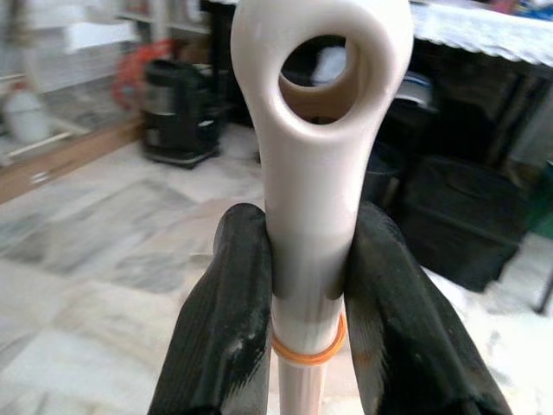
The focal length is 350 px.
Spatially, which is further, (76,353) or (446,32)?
(446,32)

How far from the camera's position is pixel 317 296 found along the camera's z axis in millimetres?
88

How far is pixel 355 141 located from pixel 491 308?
1243mm

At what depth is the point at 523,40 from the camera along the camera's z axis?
107.7 centimetres

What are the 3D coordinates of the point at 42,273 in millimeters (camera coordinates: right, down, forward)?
(-668, 188, 992)

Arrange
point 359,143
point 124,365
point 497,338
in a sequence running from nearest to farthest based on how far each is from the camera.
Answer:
point 359,143 < point 124,365 < point 497,338

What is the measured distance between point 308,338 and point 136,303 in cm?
97.1

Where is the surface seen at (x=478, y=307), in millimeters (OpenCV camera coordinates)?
(604, 306, 1075)

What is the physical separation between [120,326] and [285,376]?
0.918 meters

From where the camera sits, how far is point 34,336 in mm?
868

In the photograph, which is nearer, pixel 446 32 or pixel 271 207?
pixel 271 207

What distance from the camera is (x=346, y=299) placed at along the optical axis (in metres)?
0.088

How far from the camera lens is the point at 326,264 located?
0.080 m

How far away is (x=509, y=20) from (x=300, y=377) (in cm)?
134.2

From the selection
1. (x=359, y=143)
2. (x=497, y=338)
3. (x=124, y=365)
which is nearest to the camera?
(x=359, y=143)

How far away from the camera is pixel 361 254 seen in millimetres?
78

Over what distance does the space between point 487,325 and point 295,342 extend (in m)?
1.141

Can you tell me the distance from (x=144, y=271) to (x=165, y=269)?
5.9 cm

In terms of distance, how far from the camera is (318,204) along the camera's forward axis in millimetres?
69

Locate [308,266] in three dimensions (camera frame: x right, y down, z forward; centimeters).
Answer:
(0.6, 1.4, 8.0)

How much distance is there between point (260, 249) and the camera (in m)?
0.076

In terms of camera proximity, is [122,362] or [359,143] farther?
[122,362]

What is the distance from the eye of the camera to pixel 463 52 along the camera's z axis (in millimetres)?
1147
